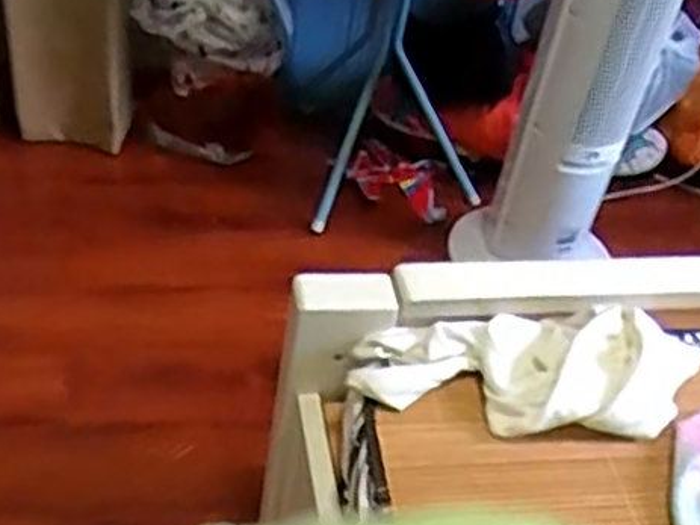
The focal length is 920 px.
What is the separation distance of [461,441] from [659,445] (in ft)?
0.579

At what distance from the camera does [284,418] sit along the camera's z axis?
3.061 ft

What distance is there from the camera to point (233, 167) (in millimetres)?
1673

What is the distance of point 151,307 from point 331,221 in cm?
37.2

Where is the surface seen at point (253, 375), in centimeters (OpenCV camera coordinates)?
(-14.0, 16.4, 132.0)

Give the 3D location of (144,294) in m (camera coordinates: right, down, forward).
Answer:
(-0.327, 0.050, 1.438)

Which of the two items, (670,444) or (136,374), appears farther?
(136,374)

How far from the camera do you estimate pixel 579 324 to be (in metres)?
0.894

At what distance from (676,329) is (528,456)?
0.761 ft

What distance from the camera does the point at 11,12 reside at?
1.525m

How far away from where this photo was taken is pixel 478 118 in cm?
165.1

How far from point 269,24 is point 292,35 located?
0.174 ft

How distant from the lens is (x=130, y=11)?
1.555 meters

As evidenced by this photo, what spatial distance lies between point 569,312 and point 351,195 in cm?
79.4

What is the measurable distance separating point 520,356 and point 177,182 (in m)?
0.935

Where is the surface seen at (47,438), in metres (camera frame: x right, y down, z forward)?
(-0.407, 0.236, 1.206)

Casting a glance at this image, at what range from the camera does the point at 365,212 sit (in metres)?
1.665

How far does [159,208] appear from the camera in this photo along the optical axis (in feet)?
5.217

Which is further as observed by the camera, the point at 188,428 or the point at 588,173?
the point at 588,173

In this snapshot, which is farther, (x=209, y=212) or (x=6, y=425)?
(x=209, y=212)

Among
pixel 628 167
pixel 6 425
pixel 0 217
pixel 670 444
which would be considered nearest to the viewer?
pixel 670 444

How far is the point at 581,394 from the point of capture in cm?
82.6

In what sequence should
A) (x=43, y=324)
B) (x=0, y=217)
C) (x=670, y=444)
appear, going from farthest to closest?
1. (x=0, y=217)
2. (x=43, y=324)
3. (x=670, y=444)
